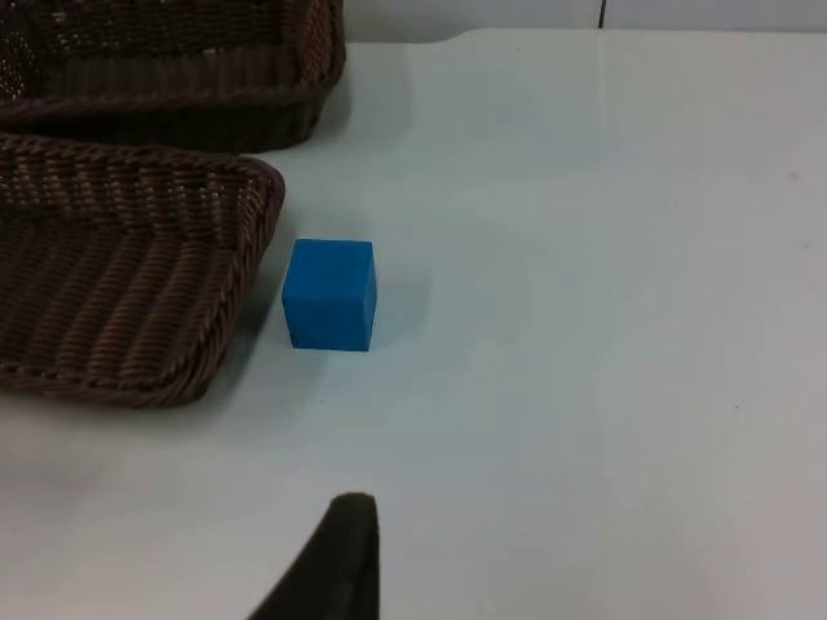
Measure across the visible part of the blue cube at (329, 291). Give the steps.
True span ≈ 6.9 cm
Endpoints: (327, 349), (331, 239)
Apparent span = √((331 − 327)² + (349 − 239)²) = 110 px
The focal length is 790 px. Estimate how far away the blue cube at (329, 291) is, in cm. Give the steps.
Depth = focal length × true span ÷ apparent span = 790 × 6.9 ÷ 110 = 49.6 cm
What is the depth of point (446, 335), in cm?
50.0
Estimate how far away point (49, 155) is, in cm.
53.7
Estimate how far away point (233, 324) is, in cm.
44.9
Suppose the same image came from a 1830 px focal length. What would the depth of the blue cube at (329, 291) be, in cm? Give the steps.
Depth = focal length × true span ÷ apparent span = 1830 × 6.9 ÷ 110 = 114.8 cm
